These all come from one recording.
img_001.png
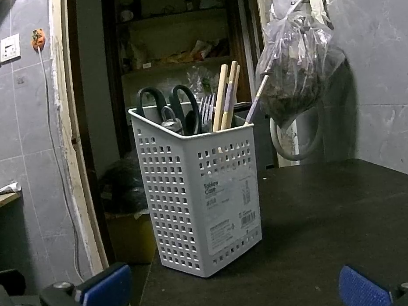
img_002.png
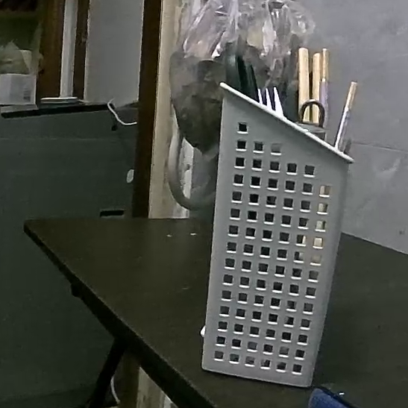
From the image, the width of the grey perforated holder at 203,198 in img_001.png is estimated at 13 centimetres.
